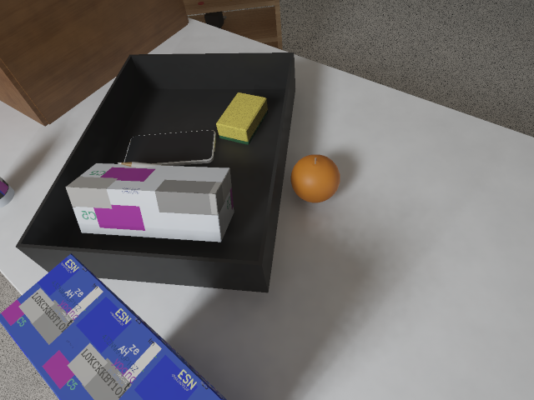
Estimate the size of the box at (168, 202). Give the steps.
Actual size ≈ 20.8 cm
Edges: (70, 199), (233, 205)
Size in pixels = √((233 - 70)² + (205 - 199)²) = 163 px
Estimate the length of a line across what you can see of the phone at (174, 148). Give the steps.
Actual size ≈ 14.7 cm
Edges: (127, 152), (214, 146)
Size in pixels = √((214 - 127)² + (152 - 146)²) = 87 px
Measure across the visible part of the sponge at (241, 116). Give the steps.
Actual size ≈ 6.0 cm
Edges: (227, 108), (258, 127)
Size in pixels = √((258 - 227)² + (127 - 108)²) = 36 px
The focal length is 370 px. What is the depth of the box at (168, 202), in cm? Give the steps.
Depth = focal length · actual size / size in pixels = 370 · 20.8 / 163 = 47.2 cm
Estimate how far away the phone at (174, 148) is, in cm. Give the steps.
Depth = focal length · actual size / size in pixels = 370 · 14.7 / 87 = 62.5 cm
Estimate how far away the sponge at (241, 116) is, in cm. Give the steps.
Depth = focal length · actual size / size in pixels = 370 · 6.0 / 36 = 61.7 cm
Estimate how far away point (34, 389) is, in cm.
105.3
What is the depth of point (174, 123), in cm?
66.3
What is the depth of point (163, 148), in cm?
61.6
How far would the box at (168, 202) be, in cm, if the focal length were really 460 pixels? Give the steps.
Depth = focal length · actual size / size in pixels = 460 · 20.8 / 163 = 58.7 cm
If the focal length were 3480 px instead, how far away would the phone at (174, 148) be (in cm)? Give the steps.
Depth = focal length · actual size / size in pixels = 3480 · 14.7 / 87 = 588.0 cm
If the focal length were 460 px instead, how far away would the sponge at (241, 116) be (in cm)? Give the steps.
Depth = focal length · actual size / size in pixels = 460 · 6.0 / 36 = 76.7 cm
